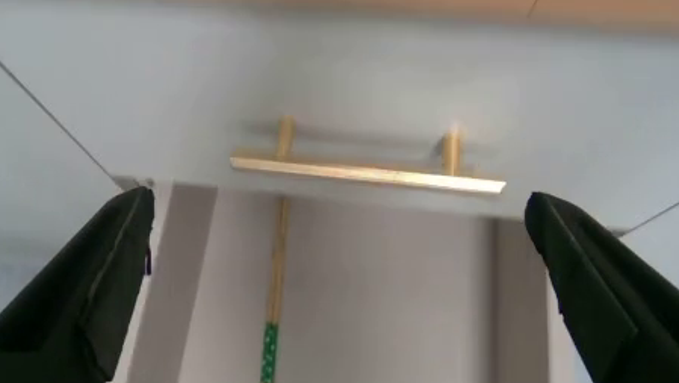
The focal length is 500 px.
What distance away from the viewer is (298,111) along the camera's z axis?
24.5 cm

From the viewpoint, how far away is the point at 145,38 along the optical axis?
0.201 metres

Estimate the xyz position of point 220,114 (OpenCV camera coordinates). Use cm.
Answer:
(-6.1, -3.9, 25.3)

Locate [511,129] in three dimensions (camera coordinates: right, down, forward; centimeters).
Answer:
(8.4, -3.0, 25.1)

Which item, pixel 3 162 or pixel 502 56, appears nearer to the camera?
pixel 502 56

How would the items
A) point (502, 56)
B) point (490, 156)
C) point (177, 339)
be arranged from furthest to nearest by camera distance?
point (177, 339) → point (490, 156) → point (502, 56)

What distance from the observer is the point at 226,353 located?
1.672 ft

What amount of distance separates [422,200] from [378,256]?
199mm

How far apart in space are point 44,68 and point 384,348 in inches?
16.11

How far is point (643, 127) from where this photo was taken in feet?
0.803

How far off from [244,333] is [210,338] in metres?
0.035

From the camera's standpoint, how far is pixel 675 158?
270 millimetres

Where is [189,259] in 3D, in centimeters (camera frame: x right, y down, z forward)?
(-14.8, 6.7, 47.7)

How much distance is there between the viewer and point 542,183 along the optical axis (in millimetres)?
306

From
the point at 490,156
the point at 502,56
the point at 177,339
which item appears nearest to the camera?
the point at 502,56

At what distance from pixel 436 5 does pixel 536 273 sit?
32.2cm

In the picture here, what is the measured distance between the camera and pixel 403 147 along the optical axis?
27.4cm

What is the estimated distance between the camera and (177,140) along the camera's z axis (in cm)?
28.3

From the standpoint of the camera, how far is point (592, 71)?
206 mm

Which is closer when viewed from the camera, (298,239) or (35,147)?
(35,147)

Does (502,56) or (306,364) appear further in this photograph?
(306,364)

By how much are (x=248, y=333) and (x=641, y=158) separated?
1.292 feet

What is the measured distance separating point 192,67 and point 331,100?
6.4 cm
